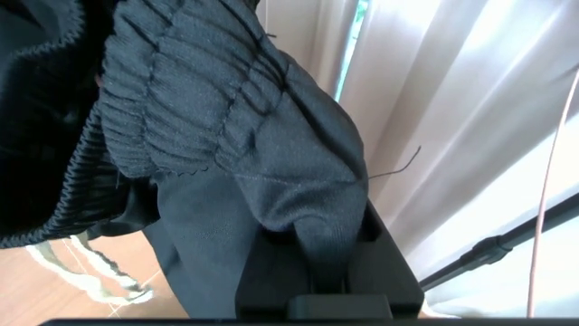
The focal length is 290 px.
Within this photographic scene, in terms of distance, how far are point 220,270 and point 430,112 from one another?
577 millimetres

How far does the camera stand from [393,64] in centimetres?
61.6

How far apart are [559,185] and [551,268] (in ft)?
0.671

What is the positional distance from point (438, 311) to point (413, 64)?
3.106 ft

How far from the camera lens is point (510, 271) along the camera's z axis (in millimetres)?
718

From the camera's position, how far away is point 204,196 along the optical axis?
0.495 feet

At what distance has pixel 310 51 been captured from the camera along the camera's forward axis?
780 mm

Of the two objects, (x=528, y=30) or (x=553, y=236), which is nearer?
(x=528, y=30)

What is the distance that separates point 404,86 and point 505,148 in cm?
23.0

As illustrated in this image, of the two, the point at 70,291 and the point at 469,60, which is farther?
the point at 70,291

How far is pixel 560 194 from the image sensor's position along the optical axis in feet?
1.843

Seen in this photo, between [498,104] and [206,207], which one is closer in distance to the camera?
[206,207]

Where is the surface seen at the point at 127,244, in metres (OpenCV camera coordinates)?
(-0.682, 0.342, 1.246)

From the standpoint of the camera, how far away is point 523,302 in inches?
30.66

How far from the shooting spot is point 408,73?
620 mm

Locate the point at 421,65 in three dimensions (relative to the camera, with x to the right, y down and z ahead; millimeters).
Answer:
(268, -195, 575)

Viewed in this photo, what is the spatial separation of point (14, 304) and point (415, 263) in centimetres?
148.4

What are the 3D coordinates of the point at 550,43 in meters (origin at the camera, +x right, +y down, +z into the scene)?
(0.400, -0.183, 0.434)

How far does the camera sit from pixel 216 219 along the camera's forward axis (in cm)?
15.0

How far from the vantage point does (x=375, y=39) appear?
0.583m

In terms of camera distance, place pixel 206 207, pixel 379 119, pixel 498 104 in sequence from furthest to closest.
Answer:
1. pixel 379 119
2. pixel 498 104
3. pixel 206 207

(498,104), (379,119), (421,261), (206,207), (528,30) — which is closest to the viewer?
(206,207)

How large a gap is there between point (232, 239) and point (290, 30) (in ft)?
2.302
